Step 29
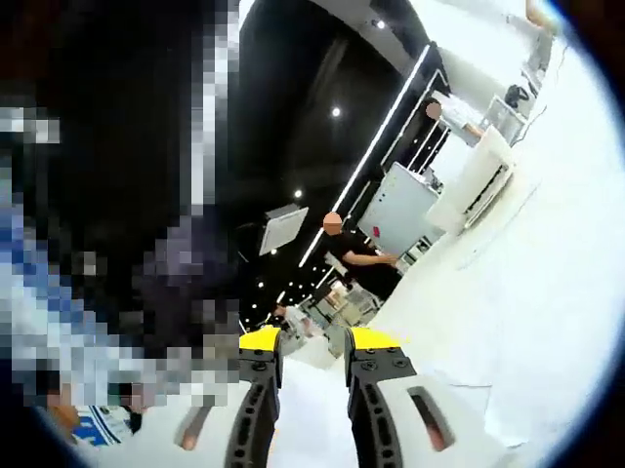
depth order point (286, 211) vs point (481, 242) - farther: Point (286, 211)
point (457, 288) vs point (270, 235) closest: Point (457, 288)
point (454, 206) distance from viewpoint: 58.7 cm
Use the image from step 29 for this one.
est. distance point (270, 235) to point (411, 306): 310.4 cm
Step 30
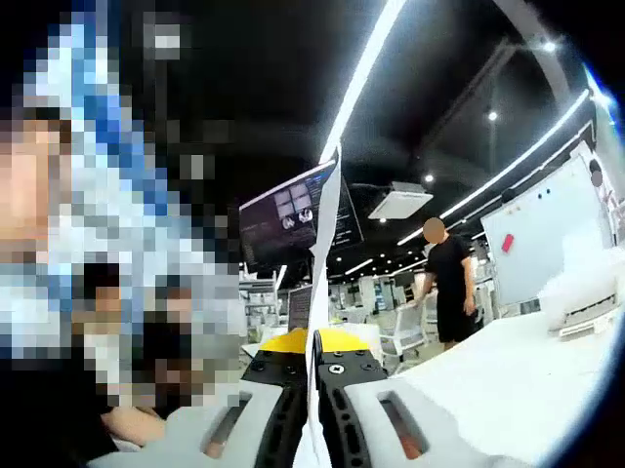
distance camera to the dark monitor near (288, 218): 88.3 cm
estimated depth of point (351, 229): 77.0 cm
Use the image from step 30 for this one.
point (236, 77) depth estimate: 145.4 cm
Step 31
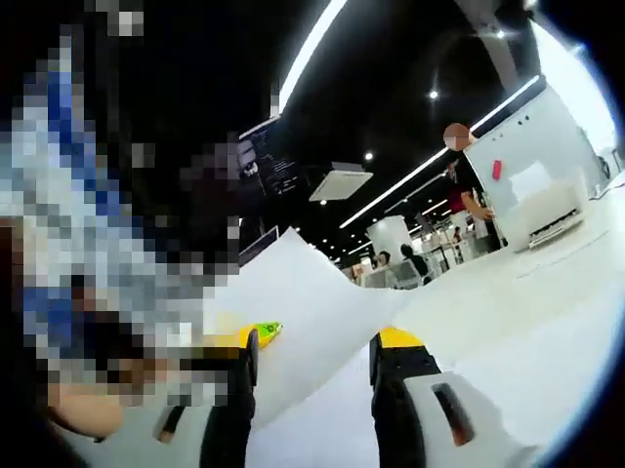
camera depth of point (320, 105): 215.9 cm
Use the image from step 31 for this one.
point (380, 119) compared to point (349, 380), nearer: Point (349, 380)
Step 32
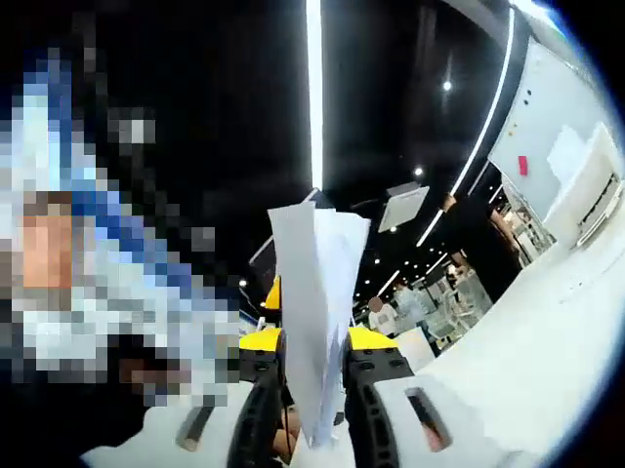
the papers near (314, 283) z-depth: 9.6 cm
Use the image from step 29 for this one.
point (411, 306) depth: 49.8 cm
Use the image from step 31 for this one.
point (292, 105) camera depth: 206.8 cm
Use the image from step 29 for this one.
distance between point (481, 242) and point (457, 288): 14.3 cm
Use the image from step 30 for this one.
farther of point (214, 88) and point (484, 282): Point (484, 282)
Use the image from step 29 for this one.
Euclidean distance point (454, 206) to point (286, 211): 304.5 cm
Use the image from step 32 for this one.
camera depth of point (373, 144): 244.9 cm
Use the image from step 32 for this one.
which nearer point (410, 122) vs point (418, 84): Point (418, 84)
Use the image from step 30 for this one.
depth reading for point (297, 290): 92.2 cm
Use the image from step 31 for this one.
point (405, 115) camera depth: 248.1 cm
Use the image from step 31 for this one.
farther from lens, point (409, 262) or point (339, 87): Point (409, 262)
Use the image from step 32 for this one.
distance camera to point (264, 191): 254.6 cm
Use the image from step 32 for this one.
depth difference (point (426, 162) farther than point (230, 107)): 136.0 cm
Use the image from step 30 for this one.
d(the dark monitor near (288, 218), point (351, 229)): 27.9 cm
